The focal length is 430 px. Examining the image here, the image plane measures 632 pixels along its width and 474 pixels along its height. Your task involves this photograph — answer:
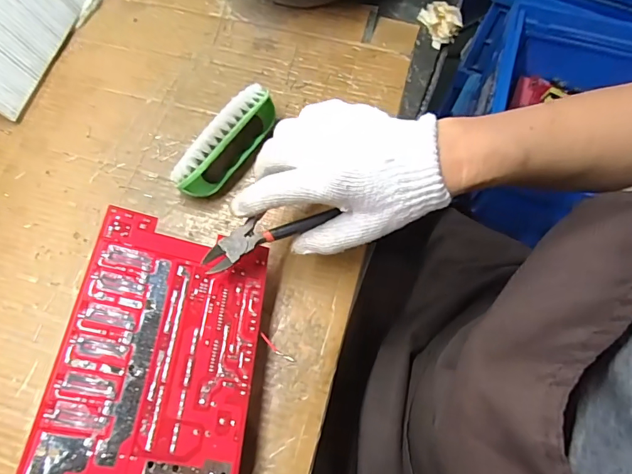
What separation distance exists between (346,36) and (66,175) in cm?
32.5

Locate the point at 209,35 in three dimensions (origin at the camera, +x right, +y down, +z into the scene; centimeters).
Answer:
(-11.9, -22.2, 47.1)

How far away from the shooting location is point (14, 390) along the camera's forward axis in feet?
1.04

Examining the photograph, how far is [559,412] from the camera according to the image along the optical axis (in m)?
0.18

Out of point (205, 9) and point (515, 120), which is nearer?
point (515, 120)

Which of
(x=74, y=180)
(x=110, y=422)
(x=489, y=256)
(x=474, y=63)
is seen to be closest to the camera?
(x=110, y=422)

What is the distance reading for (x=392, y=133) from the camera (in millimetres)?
304

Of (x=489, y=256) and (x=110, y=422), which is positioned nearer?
(x=110, y=422)

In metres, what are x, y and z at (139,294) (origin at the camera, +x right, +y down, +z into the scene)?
(-0.126, 0.041, 0.294)

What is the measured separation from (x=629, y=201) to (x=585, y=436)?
0.422ft

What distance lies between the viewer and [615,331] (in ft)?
0.66

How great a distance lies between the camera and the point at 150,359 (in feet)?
0.92

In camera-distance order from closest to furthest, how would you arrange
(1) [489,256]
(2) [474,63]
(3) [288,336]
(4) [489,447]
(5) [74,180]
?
(4) [489,447] < (3) [288,336] < (5) [74,180] < (1) [489,256] < (2) [474,63]

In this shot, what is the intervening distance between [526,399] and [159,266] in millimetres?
240

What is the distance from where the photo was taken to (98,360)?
0.27 m

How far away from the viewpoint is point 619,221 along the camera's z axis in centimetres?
24.6

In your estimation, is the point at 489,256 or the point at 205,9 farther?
the point at 489,256

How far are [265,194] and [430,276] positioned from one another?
30.6 cm

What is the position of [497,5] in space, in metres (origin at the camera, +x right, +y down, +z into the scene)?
(0.373, -0.482, 0.957)

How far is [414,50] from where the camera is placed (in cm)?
47.6

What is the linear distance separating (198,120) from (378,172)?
229 millimetres

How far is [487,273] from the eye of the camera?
0.50 meters

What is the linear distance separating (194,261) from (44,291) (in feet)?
0.48
